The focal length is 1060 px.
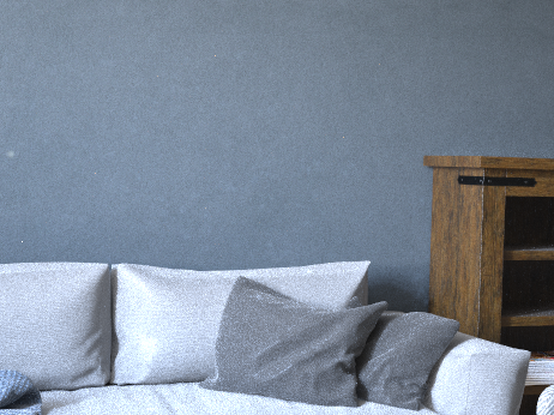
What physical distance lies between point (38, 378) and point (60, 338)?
13 centimetres

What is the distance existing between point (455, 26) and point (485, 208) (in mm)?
795

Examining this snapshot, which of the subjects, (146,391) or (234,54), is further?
(234,54)

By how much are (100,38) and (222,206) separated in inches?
28.0

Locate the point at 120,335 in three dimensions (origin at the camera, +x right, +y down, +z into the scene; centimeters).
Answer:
(-49, 40, 341)

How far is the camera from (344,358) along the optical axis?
10.3ft

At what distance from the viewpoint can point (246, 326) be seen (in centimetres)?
324

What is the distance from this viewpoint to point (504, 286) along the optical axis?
13.3 feet

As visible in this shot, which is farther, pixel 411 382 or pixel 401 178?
pixel 401 178

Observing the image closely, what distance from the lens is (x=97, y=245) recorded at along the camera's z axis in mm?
3643

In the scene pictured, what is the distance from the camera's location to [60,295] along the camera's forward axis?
10.7 feet

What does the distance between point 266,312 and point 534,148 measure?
4.79 feet

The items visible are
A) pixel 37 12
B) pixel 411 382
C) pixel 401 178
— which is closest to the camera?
pixel 411 382

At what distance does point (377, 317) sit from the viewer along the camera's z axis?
3257 mm

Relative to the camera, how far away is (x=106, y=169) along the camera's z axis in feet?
11.9

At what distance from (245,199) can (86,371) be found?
0.86m

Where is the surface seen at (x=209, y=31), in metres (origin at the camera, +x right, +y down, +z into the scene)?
(-0.24, -0.61, 3.72)

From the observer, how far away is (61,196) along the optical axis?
11.8 feet

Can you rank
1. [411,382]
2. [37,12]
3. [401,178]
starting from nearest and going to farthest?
[411,382], [37,12], [401,178]

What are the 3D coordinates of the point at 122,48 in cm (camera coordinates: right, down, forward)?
(-52, -54, 363)

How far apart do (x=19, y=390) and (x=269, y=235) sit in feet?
3.90

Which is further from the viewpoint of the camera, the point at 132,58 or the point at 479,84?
the point at 479,84

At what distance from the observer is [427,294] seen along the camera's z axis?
401 cm
